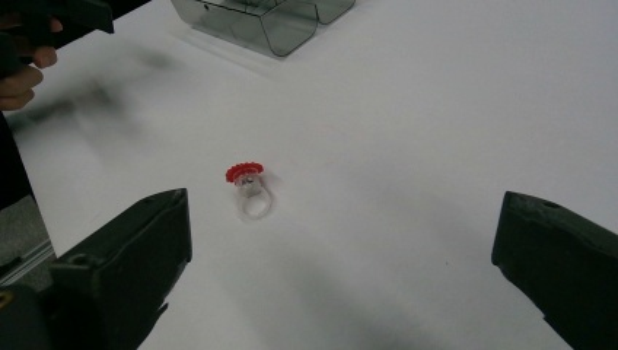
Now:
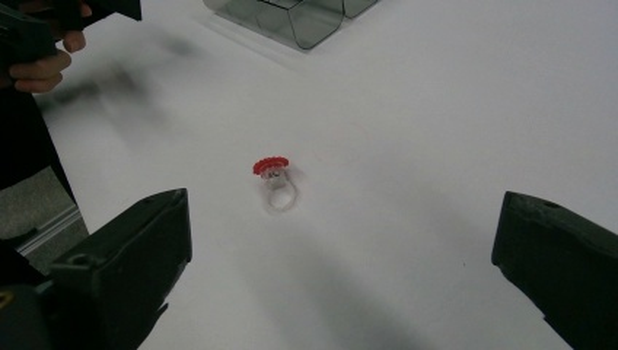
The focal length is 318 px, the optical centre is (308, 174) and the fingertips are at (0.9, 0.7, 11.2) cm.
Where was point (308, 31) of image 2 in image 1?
[282, 39]
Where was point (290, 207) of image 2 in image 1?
[266, 214]
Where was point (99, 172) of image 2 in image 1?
[70, 190]
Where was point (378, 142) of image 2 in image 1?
[356, 144]
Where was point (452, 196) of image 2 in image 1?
[441, 196]
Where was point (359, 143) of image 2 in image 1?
[336, 146]
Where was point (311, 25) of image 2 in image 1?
[285, 33]
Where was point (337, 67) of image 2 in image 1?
[313, 73]
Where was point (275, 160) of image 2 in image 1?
[248, 166]
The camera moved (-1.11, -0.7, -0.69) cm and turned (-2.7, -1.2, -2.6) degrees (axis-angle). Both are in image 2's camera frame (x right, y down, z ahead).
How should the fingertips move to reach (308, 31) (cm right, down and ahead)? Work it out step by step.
Match in image 1: (282, 39)
Lens distortion: small
Without the rotation = (282, 39) rotated by (2.7, 1.2, 2.6) degrees = (295, 20)
Shift in x = 295 - 308 = -13 px
Pixels from centre = 295 - 308 = -13 px
Depth = (focal length * move right - pixels from centre * move ahead) / shift = (318 * (-1.11) - (-13) * (-0.69)) / (-13) = (-352.98 - 8.97) / (-13) = -361.95 / (-13) = 27.8 cm
Right of the camera = (x - centre x) * depth / focal length = (308 - 308) * 27.8 / 318 = 0.0 cm
Down from the camera = (y - centre y) * depth / focal length = (31 - 174) * 27.8 / 318 = -12.5 cm
From the fingertips = (right, down, depth) - fingertips = (0.0, -12.5, 27.8) - (0.9, 0.7, 11.2) = (-0.9, -13.2, 16.6) cm
Would the fingertips close on that exact spot? no
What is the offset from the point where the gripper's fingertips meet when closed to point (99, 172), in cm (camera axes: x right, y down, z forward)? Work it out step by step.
Match in image 1: (70, 190)
Lens distortion: small
Without the rotation = (70, 190) rotated by (2.7, 1.2, 2.6) degrees = (80, 164)
Shift in x = 80 - 99 = -19 px
Pixels from centre = 80 - 308 = -228 px
Depth = (focal length * move right - pixels from centre * move ahead) / shift = (318 * (-1.11) - (-228) * (-0.69)) / (-19) = (-352.98 - 157.32) / (-19) = -510.3 / (-19) = 26.9 cm
Right of the camera ≈ -17.9 cm
Down from the camera ≈ -0.2 cm
From the fingertips = (right, down, depth) - fingertips = (-17.9, -0.2, 26.9) - (0.9, 0.7, 11.2) = (-18.8, -0.9, 15.7) cm
Would the fingertips close on that exact spot? no
